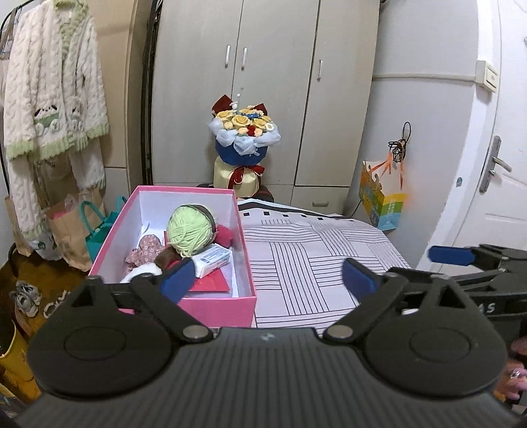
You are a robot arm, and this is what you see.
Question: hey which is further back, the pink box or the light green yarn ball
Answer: Looks like the pink box.

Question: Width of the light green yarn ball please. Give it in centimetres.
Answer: The light green yarn ball: about 7.0 centimetres.

